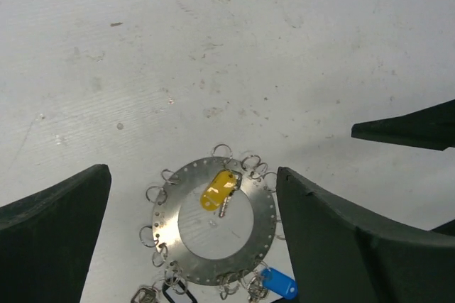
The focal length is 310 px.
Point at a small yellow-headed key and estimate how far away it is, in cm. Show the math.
Pixel: (223, 182)
Edge pixels: (203, 208), (232, 173)
Span in the image = √((232 - 203)² + (208 - 173)²) = 45 px
Real span ≈ 5.0 cm
Distance from the camera = focal length × real span / span in the image = 310 × 5.0 / 45 = 34.4 cm
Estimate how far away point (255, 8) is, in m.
0.363
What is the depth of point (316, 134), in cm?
36.8
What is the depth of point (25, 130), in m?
0.306
